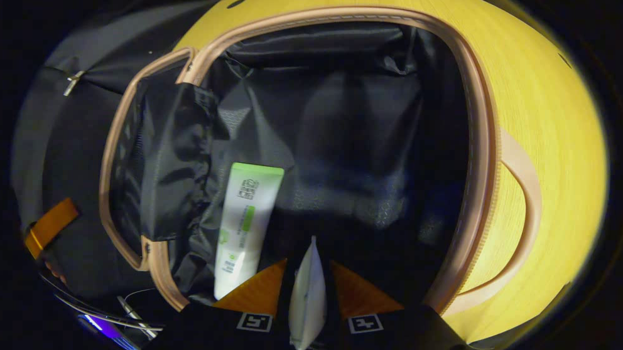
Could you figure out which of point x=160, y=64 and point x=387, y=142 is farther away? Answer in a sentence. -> Point x=160, y=64, it's more distant.
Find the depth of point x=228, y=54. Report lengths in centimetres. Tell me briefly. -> About 15.8 cm from the camera.
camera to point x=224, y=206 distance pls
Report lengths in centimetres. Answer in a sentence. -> I'd estimate 16.0 cm.
